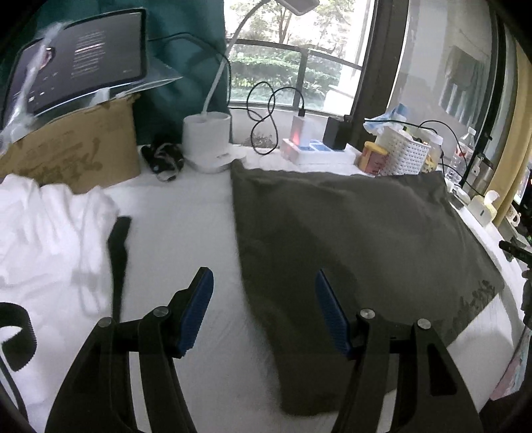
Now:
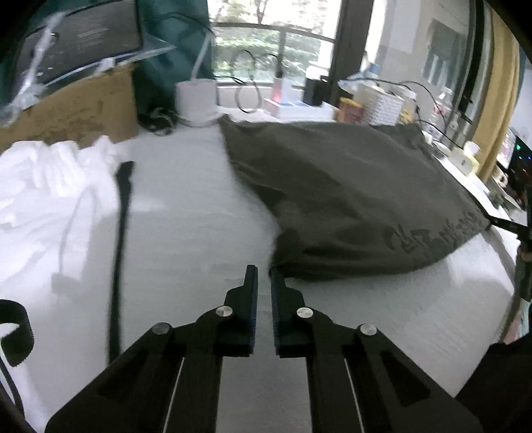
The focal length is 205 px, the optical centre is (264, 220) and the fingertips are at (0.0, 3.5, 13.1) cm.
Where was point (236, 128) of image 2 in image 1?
[247, 181]
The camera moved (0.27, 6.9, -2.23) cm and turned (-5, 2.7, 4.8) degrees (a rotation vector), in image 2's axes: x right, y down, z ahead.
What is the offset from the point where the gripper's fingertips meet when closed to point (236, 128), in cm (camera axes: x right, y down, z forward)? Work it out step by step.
Same point in image 1: (247, 181)
Lens distortion: too large to triangulate
Depth ≈ 29.9 cm
Right of the camera ≈ -4.5 cm
Down from the camera ≈ -14.5 cm
Offset = (right, down, depth) − fingertips = (-4.5, -14.5, 29.9) − (0.0, 3.5, 13.1) = (-4.5, -18.0, 16.8) cm
Would the fingertips close on that exact spot? no
